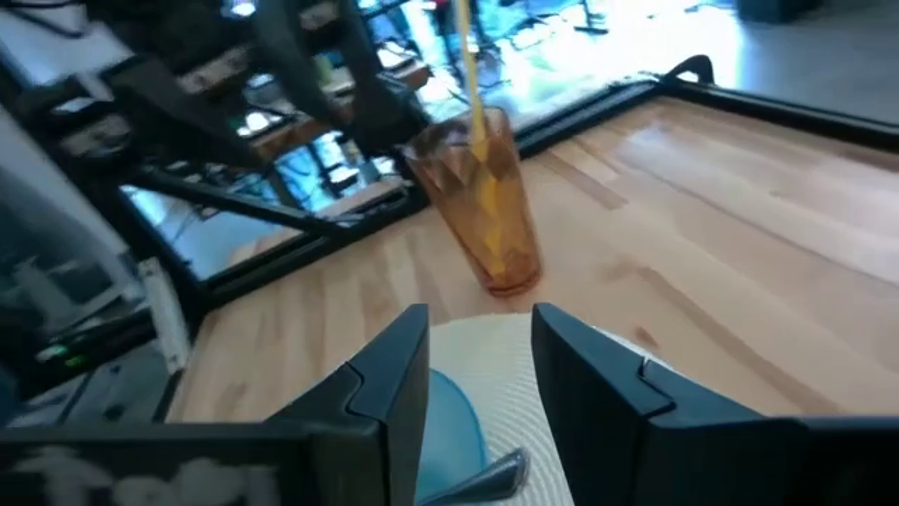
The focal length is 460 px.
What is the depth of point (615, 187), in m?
0.51
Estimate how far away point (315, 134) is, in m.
1.57
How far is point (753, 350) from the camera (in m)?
0.29
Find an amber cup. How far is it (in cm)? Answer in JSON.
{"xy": [472, 184], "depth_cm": 35.8}
